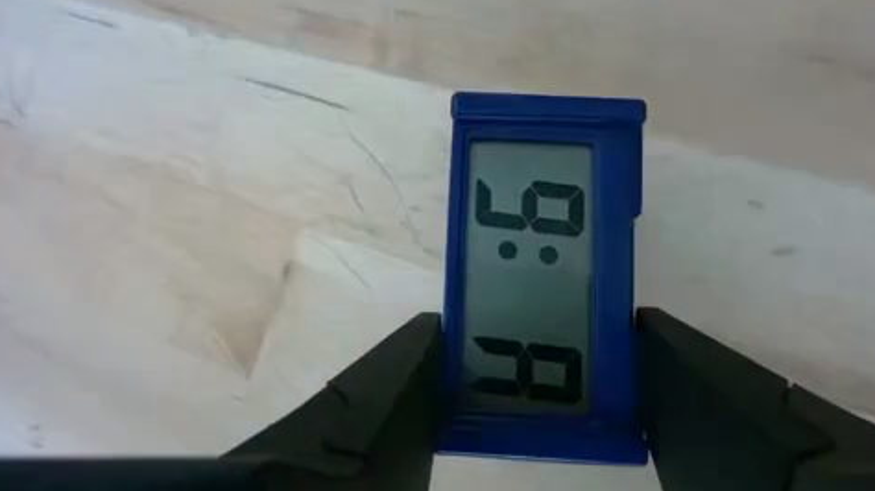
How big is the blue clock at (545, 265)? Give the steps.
Actual size ≈ 5.7 cm
Opposite edges: (543, 456), (548, 96)
Apparent size = √((548 - 543)² + (456 - 96)²) = 360 px
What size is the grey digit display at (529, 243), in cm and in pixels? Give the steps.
Actual size ≈ 4.3 cm
Opposite edges: (525, 412), (532, 143)
Apparent size = √((532 - 525)² + (412 - 143)²) = 269 px
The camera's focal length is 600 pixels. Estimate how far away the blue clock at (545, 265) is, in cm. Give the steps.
Depth = focal length × actual size / apparent size = 600 × 5.7 / 360 = 9.5 cm
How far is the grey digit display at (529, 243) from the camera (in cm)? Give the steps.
Depth = focal length × actual size / apparent size = 600 × 4.3 / 269 = 9.6 cm
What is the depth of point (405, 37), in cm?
16.1
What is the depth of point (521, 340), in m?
0.095
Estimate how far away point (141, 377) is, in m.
0.168
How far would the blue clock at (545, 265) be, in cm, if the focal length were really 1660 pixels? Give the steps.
Depth = focal length × actual size / apparent size = 1660 × 5.7 / 360 = 26.3 cm
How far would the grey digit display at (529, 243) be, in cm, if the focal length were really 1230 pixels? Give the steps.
Depth = focal length × actual size / apparent size = 1230 × 4.3 / 269 = 19.7 cm
